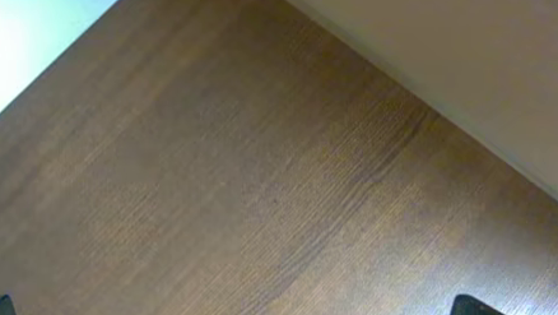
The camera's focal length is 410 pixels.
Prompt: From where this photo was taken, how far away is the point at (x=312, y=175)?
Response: Approx. 0.484 m.

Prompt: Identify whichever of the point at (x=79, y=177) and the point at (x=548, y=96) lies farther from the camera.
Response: The point at (x=79, y=177).

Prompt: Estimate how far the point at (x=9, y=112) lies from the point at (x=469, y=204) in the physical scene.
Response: Approx. 0.574 m.

